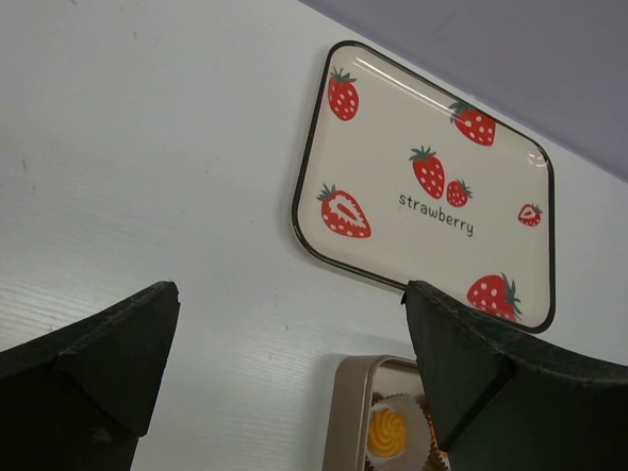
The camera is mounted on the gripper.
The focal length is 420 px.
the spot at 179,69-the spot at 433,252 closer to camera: The spot at 179,69
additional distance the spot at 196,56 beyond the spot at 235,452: 7.6 cm
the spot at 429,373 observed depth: 12.4 cm
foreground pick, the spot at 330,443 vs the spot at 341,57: The spot at 330,443
